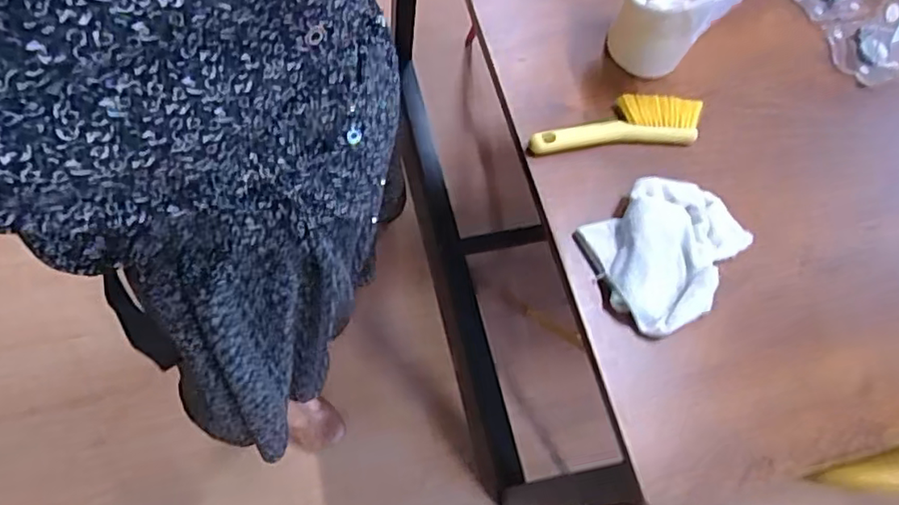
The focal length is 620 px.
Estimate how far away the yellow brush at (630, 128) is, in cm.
79.8
